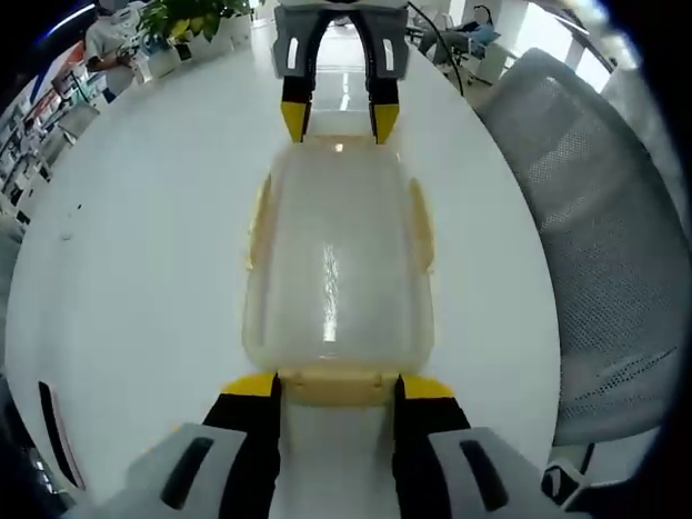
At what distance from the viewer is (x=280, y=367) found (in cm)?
11.3

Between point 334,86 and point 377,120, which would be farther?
point 334,86

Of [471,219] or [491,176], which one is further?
[491,176]

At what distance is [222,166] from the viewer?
0.617 feet

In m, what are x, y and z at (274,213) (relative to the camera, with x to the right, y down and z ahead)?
(-0.048, -0.031, 0.153)

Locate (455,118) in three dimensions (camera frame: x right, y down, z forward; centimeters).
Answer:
(14.4, -18.4, 24.1)

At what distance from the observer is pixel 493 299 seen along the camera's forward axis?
0.472 ft

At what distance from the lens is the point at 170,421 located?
97 millimetres

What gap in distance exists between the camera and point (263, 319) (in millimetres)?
124

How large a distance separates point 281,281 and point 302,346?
1.53 inches

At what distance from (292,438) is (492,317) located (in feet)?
0.498

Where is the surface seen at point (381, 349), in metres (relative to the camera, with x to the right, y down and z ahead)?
(0.019, 0.048, 0.119)

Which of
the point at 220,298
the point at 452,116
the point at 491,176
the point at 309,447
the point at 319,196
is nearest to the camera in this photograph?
the point at 309,447

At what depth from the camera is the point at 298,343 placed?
0.118m

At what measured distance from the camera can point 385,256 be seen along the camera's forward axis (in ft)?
0.475

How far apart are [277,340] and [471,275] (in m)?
0.135

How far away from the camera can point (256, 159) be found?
0.624 ft

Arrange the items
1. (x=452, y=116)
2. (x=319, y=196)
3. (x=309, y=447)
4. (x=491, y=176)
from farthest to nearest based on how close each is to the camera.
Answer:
1. (x=452, y=116)
2. (x=491, y=176)
3. (x=319, y=196)
4. (x=309, y=447)

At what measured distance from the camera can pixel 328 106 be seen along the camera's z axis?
9.16 inches

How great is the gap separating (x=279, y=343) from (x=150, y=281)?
124 mm

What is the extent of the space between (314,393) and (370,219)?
113mm

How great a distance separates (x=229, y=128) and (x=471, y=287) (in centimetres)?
28.8

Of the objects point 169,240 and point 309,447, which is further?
point 169,240
